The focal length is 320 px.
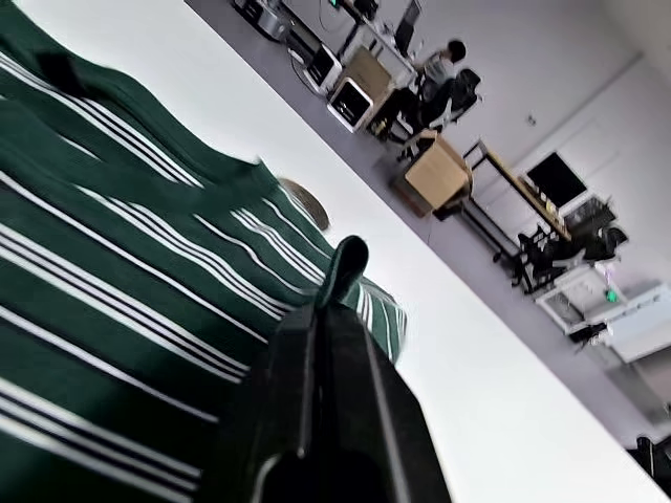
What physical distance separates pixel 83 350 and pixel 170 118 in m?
0.166

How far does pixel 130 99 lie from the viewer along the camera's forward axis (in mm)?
192

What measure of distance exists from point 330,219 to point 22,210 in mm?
218

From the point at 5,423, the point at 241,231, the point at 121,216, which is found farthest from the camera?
the point at 241,231

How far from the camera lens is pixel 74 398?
0.098 metres

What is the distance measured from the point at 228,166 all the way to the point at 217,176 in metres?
0.019

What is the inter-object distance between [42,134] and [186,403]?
135mm

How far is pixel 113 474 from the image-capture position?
9.4 cm

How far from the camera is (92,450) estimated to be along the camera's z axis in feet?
0.310

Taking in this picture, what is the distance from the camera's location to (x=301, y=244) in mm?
219

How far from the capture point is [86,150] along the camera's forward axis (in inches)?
6.14

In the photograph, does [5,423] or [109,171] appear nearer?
[5,423]

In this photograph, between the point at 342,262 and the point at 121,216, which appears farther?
the point at 121,216

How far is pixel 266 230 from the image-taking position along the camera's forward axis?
8.06 inches

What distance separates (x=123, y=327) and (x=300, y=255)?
0.118 meters

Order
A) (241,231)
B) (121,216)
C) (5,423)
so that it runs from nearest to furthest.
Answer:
(5,423) → (121,216) → (241,231)

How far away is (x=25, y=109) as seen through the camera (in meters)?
0.143

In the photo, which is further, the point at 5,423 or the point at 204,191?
the point at 204,191

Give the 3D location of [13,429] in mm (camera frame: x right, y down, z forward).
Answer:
(-89, 42, 86)

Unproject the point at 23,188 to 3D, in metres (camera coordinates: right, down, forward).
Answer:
(-0.117, -0.034, 0.119)

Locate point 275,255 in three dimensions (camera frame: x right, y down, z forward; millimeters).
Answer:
(-35, -13, 193)

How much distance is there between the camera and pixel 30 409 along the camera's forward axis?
0.090 meters
